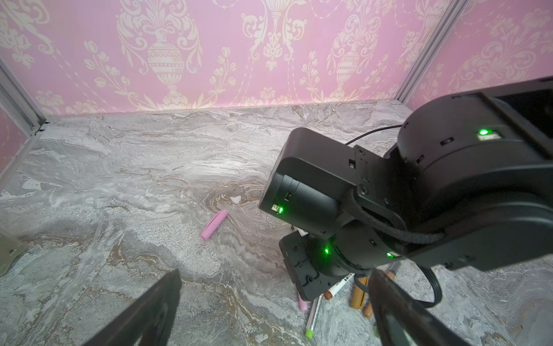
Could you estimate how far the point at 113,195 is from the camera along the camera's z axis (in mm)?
351

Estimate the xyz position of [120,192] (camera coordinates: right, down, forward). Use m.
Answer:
(-0.283, 0.039, 0.358)

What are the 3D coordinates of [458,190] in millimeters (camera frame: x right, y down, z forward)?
(90, 9, 95)

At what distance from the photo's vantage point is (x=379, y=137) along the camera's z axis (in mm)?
593

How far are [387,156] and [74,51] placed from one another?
0.644 metres

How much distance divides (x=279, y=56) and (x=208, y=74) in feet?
0.691

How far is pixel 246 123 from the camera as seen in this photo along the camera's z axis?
1.813ft

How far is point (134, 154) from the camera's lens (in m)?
0.424

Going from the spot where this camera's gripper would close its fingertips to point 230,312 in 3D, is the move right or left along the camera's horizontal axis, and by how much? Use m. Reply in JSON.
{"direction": "left", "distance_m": 0.058}

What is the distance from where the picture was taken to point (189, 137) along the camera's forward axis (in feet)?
1.578

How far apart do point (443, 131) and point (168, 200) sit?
15.41 inches

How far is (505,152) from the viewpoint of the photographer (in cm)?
8.7

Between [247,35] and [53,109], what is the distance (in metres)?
0.520

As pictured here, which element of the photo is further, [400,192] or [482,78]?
[482,78]

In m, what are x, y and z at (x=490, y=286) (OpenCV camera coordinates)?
(0.368, 0.186, 0.331)

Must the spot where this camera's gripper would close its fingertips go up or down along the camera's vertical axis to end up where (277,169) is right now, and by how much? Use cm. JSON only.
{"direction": "up", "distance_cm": 5.1}

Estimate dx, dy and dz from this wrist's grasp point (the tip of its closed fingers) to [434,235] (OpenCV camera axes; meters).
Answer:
(0.087, -0.018, 0.010)

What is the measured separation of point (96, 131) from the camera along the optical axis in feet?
1.485

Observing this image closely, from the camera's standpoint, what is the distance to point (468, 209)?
0.303 ft

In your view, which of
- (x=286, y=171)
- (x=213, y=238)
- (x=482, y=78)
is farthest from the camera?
(x=482, y=78)

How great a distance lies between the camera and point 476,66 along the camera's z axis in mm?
614

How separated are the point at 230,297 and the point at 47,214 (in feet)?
1.062

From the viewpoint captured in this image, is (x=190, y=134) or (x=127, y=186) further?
(x=190, y=134)

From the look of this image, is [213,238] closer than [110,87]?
Yes

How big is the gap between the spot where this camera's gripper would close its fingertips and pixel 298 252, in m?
0.134

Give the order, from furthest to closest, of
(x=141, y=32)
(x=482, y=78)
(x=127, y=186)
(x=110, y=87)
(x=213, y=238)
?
(x=482, y=78) → (x=110, y=87) → (x=141, y=32) → (x=127, y=186) → (x=213, y=238)

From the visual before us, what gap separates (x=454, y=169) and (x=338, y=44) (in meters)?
0.634
